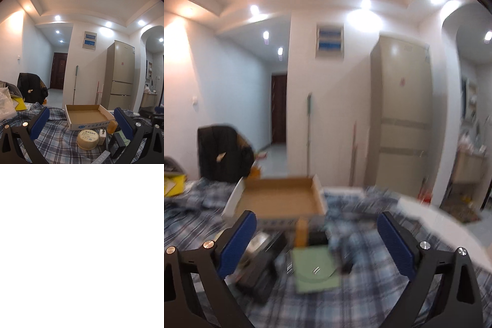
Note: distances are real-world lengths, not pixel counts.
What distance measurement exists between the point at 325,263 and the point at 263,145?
13.564ft

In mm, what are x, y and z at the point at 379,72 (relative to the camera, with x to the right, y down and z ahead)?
(473, -819, 1157)

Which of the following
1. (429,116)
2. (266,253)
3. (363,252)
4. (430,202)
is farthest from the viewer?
(430,202)

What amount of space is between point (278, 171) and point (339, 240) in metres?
2.435

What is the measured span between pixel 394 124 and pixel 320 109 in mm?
825

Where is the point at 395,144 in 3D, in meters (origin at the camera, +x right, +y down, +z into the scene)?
(0.588, -0.169, 1.257)

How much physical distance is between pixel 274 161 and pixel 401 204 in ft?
9.648

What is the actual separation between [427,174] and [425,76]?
108.2 cm

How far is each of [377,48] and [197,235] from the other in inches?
66.82

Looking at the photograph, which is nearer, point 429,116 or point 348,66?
point 429,116

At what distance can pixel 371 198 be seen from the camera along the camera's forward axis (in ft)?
1.454

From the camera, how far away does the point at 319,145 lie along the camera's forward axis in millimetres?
1769

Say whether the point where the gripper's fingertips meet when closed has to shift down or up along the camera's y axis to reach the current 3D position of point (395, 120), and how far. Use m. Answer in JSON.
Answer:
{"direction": "up", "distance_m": 0.412}

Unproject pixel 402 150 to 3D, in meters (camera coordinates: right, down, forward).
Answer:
(0.669, -0.125, 1.267)

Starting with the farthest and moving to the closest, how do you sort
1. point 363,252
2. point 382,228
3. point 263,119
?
point 263,119
point 363,252
point 382,228

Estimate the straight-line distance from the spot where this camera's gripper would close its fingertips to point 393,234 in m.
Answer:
0.069

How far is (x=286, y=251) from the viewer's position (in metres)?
0.261

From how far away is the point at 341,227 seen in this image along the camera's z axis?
1.139 ft

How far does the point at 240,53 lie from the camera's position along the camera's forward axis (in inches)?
82.98

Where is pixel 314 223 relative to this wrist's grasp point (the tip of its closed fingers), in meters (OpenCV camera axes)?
(-0.020, 0.096, 0.207)

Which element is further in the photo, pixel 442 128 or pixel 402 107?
pixel 442 128

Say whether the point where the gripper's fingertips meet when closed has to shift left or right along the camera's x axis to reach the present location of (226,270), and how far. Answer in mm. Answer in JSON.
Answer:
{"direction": "left", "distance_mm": 41}

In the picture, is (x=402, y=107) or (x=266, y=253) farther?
(x=402, y=107)

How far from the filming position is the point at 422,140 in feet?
4.016

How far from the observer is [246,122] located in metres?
2.907

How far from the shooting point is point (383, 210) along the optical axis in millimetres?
353

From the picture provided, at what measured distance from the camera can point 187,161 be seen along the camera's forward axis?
1.361 m
